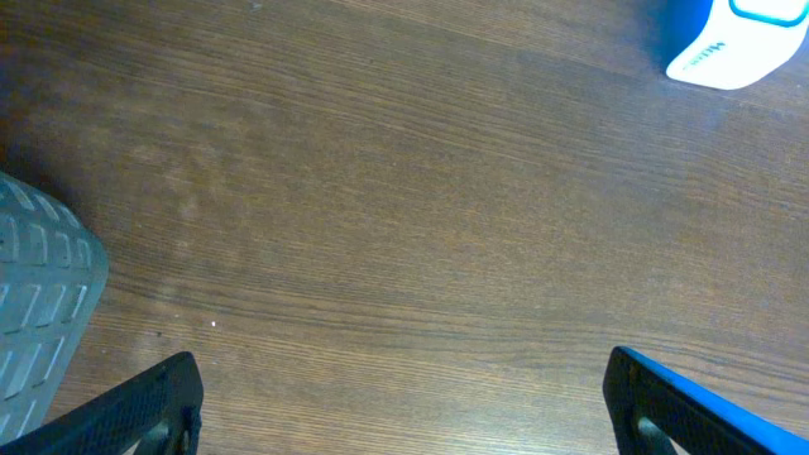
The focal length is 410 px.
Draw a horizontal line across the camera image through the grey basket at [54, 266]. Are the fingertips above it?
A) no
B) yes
A) no
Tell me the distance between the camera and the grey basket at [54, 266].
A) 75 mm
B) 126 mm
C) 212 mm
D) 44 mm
C) 212 mm
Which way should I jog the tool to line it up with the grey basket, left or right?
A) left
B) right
A) left
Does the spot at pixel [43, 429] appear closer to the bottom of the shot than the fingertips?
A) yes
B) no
A) yes
